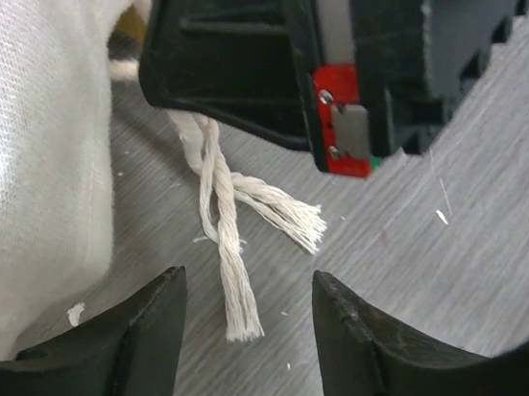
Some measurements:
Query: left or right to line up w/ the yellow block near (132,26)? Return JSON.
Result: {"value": "left"}
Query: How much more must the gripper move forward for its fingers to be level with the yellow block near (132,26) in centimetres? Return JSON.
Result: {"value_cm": 12.8}
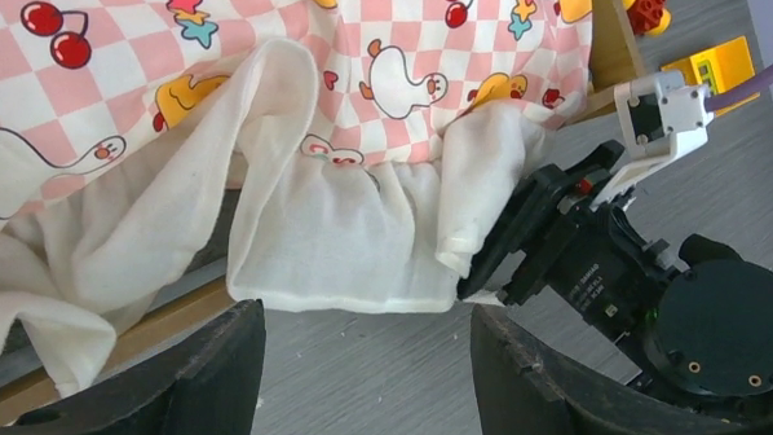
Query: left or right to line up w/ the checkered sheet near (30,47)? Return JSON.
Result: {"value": "left"}
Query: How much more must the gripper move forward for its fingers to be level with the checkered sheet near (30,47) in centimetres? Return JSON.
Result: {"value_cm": 8.5}
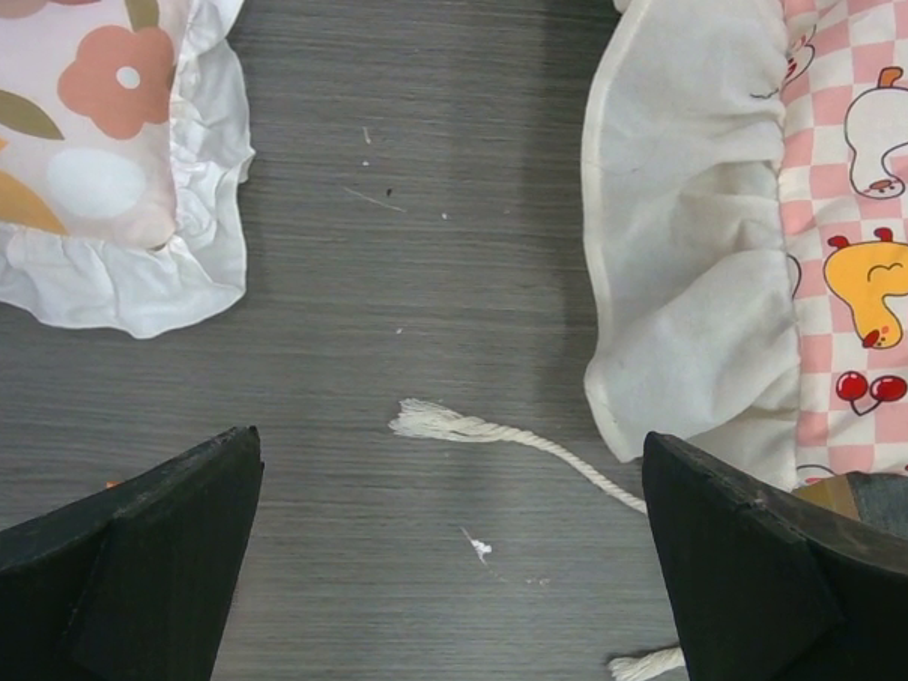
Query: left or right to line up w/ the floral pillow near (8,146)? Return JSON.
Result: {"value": "left"}
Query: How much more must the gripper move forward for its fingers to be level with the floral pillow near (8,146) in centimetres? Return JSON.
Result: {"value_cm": 18.1}
